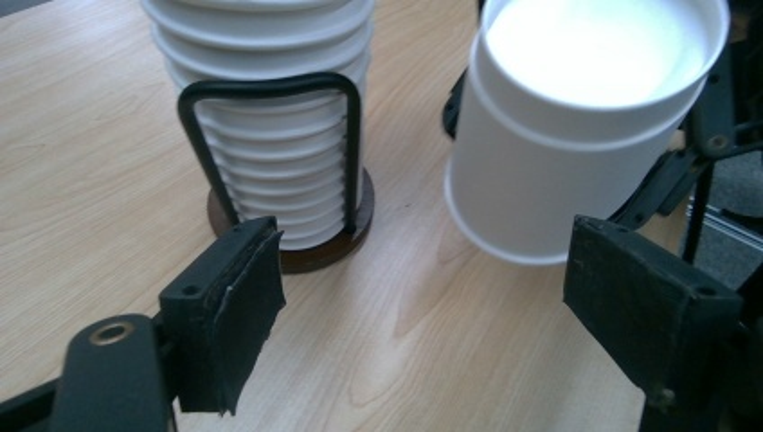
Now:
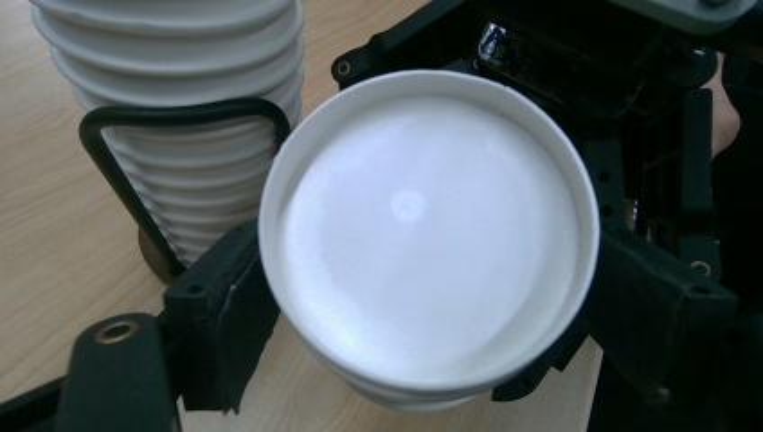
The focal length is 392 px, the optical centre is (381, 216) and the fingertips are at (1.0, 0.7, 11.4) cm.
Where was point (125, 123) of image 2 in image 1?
[217, 96]
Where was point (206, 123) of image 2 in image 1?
[287, 96]
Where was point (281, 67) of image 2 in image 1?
[354, 44]
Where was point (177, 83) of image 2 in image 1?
[266, 58]
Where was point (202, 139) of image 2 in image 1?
[281, 112]
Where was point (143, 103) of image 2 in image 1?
[234, 77]
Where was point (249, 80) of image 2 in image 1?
[327, 55]
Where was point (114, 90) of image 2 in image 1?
[209, 66]
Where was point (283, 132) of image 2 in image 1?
[354, 106]
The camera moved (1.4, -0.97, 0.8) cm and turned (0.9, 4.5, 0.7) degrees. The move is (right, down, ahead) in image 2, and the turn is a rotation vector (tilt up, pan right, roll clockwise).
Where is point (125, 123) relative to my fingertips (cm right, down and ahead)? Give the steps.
Match in image 1: (217, 96)
Lens distortion: small
Corrected for the turn = (217, 96) rotated by (-0.9, -4.5, -0.7) degrees = (179, 101)
Shift in x = 179 − 125 = 54 px
Pixels from centre = 179 − 381 = -202 px
Depth = (focal length × move right − pixels from centre × move ahead) / shift = (392 × 1.4 − (-202) × 0.8) / 54 = (548.8 − (-161.6)) / 54 = 710.4 / 54 = 13.2 cm
Right of the camera = (x − centre x) × depth / focal length = (125 − 381) × 13.2 / 392 = -8.6 cm
Down from the camera = (y − centre y) × depth / focal length = (123 − 216) × 13.2 / 392 = -3.1 cm
Offset = (right, down, depth) − fingertips = (-8.6, -3.1, 13.2) − (1.0, 0.7, 11.4) = (-9.6, -3.8, 1.8) cm
Between the fingers? no
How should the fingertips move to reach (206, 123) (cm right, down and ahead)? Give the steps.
Match in image 1: (287, 96)
Lens distortion: small
Corrected for the turn = (287, 96) rotated by (-0.9, -4.5, -0.7) degrees = (253, 101)
Shift in x = 253 − 206 = 47 px
Pixels from centre = 253 − 381 = -128 px
Depth = (focal length × move right − pixels from centre × move ahead) / shift = (392 × 1.4 − (-128) × 0.8) / 47 = (548.8 − (-102.4)) / 47 = 651.2 / 47 = 13.9 cm
Right of the camera = (x − centre x) × depth / focal length = (206 − 381) × 13.9 / 392 = -6.2 cm
Down from the camera = (y − centre y) × depth / focal length = (123 − 216) × 13.9 / 392 = -3.3 cm
Offset = (right, down, depth) − fingertips = (-6.2, -3.3, 13.9) − (1.0, 0.7, 11.4) = (-7.2, -4.0, 2.5) cm
Between the fingers? no
